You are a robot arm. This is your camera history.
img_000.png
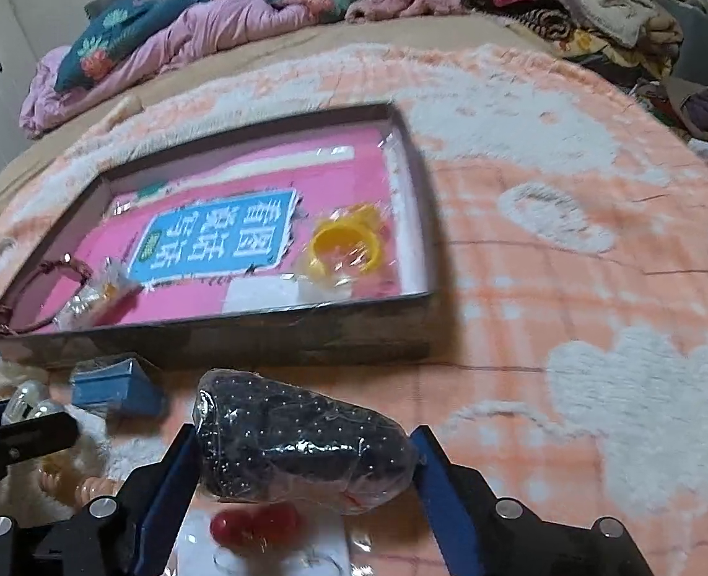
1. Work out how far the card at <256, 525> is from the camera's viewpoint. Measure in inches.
4.3 inches
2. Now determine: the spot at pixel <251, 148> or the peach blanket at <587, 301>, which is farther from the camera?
the spot at pixel <251, 148>
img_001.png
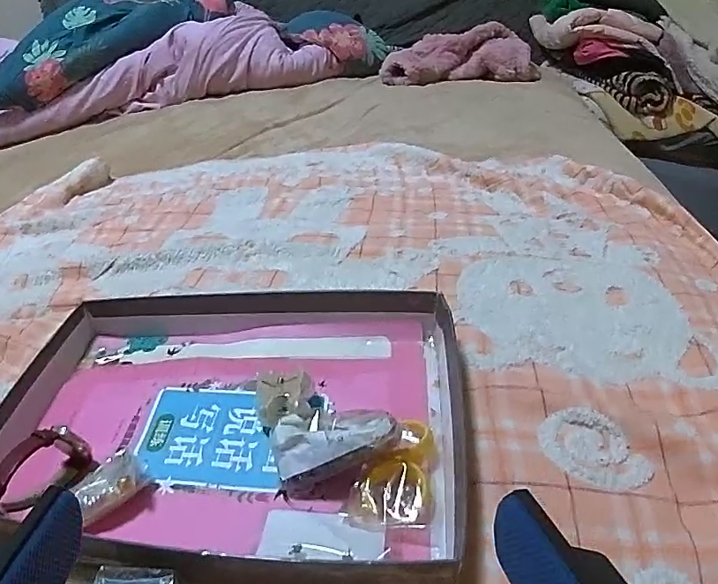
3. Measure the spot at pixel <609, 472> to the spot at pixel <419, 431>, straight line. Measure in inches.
4.8 inches
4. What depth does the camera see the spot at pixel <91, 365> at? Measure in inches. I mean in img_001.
15.9 inches
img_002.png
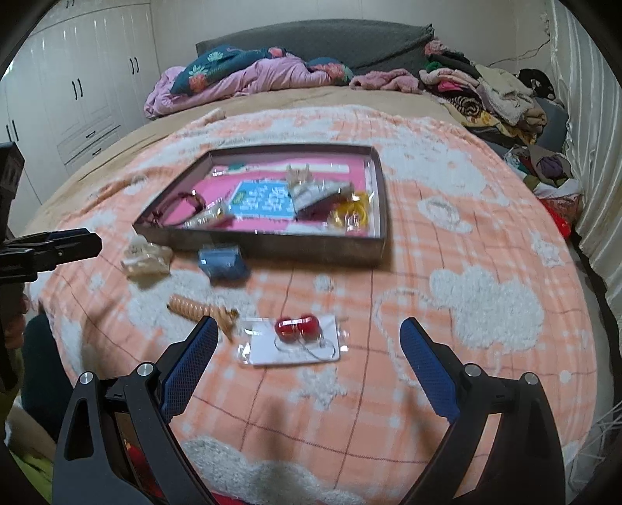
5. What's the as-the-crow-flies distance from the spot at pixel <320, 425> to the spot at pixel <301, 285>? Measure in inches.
5.0 inches
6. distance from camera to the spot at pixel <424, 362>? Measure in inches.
3.3 inches
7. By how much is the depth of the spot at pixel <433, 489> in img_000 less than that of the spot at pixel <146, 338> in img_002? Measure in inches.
3.9 inches
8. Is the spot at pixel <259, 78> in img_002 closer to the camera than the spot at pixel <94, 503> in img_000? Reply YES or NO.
NO
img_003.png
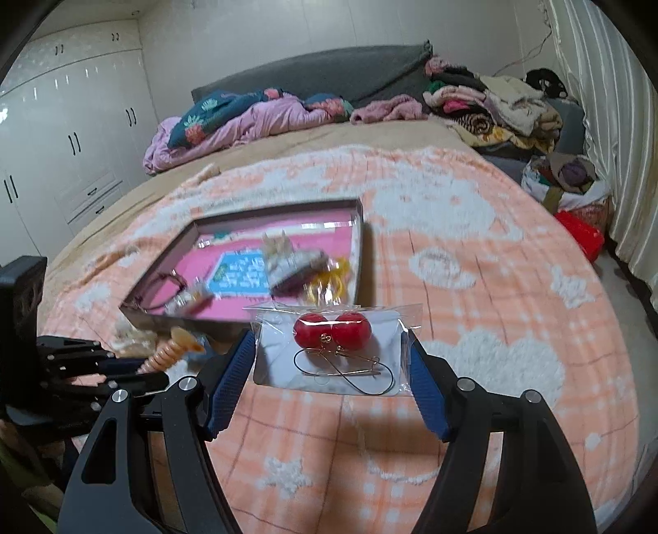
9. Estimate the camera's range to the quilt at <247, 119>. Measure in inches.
51.5 inches
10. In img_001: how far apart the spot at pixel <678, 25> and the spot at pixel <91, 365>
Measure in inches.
71.0 inches
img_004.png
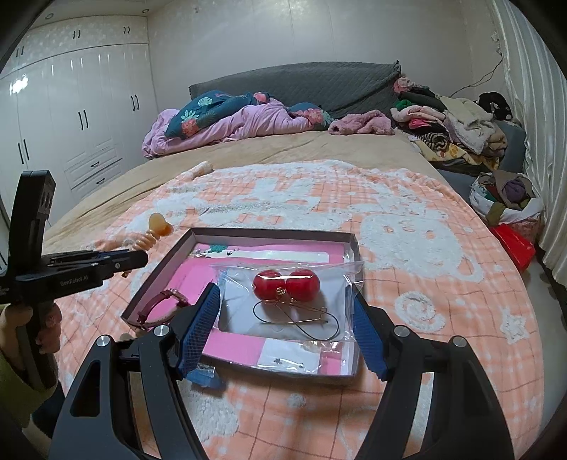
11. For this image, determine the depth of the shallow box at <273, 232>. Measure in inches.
14.5 inches
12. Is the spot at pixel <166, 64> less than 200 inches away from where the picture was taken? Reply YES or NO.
YES
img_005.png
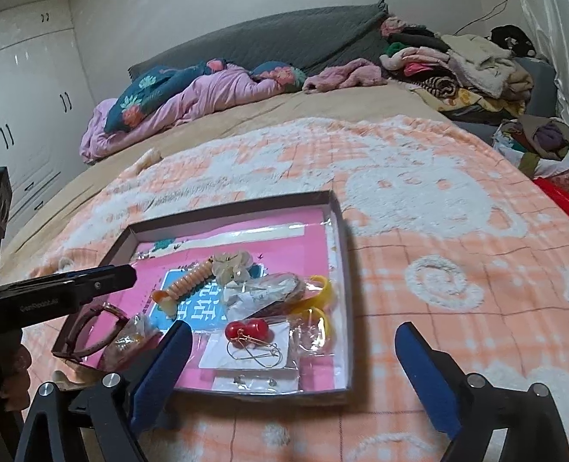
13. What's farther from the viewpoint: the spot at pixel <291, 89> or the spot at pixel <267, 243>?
the spot at pixel <291, 89>
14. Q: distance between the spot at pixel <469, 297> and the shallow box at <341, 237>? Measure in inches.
5.2 inches
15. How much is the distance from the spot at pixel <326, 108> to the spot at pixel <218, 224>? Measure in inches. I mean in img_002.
24.9 inches
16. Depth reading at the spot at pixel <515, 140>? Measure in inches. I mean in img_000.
11.9 inches
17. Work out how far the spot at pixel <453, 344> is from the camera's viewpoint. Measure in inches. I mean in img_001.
13.8 inches
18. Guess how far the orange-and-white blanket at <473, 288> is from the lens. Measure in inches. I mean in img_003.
9.3 inches
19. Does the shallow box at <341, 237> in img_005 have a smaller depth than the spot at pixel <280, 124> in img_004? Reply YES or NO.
YES
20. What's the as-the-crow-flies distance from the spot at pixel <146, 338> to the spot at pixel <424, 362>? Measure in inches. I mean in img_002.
9.3 inches
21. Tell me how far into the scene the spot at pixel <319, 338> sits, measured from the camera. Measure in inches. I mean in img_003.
4.0 inches
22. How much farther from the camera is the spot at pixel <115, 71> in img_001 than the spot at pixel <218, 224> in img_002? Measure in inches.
43.7 inches
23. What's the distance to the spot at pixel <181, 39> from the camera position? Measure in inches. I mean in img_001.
55.2 inches
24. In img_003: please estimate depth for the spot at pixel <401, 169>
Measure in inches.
21.6 inches
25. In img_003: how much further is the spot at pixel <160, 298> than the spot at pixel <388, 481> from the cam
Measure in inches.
7.3 inches
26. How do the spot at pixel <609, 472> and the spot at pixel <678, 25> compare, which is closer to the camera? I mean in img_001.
the spot at pixel <609, 472>
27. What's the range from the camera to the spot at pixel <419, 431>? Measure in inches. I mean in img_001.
12.4 inches
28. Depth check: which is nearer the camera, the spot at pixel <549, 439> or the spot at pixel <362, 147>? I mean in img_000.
the spot at pixel <549, 439>
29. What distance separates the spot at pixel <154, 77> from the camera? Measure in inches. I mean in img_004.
78.7 inches
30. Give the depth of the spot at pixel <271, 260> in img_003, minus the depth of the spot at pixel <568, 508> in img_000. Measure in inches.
6.8 inches
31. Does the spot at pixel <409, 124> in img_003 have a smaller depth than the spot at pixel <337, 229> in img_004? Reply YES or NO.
NO
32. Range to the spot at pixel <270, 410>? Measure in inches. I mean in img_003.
7.1 inches
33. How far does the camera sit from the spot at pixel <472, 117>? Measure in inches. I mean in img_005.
43.3 inches
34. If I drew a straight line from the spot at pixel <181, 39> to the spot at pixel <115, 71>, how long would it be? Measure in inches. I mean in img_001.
8.6 inches
